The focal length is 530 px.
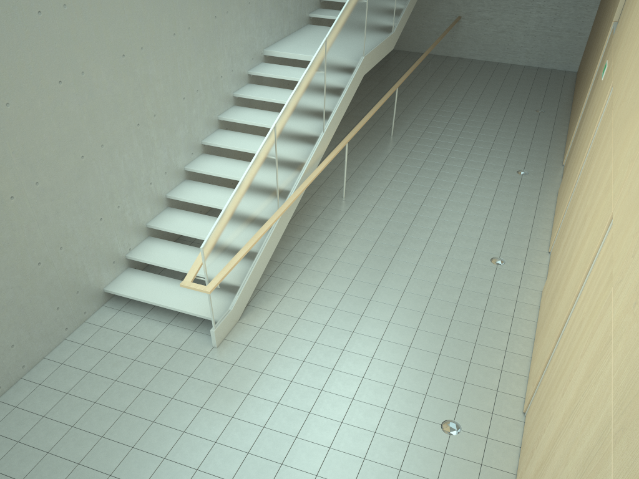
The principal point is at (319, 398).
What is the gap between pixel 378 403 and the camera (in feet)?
16.7

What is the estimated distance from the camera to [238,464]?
15.0ft

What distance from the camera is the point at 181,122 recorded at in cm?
652

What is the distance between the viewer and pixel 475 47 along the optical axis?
43.5ft

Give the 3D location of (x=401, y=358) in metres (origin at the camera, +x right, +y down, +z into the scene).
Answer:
(0.86, -0.41, 5.55)

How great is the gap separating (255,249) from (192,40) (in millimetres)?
2741

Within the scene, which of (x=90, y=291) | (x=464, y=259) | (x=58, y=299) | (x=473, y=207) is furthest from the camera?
(x=473, y=207)

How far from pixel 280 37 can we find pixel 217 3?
1985 millimetres

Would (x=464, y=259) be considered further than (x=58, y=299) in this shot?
Yes

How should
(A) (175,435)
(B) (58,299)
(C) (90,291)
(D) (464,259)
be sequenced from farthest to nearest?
(D) (464,259) > (C) (90,291) > (B) (58,299) > (A) (175,435)

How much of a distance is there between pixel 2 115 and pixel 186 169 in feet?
9.03

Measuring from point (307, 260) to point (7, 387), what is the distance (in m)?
3.72

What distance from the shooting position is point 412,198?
318 inches

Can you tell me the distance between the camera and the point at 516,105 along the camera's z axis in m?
11.1

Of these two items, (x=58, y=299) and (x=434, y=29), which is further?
(x=434, y=29)

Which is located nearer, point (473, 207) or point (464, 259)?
point (464, 259)

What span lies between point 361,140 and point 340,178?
1657mm

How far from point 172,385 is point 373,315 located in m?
2.37

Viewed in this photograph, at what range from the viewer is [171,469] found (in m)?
4.52

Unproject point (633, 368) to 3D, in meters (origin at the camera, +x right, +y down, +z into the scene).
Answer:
(1.29, -0.12, 2.18)

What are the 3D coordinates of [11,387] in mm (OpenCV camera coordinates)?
(-2996, -108, 5157)

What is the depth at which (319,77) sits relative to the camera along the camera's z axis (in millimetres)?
6227

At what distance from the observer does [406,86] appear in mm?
11834
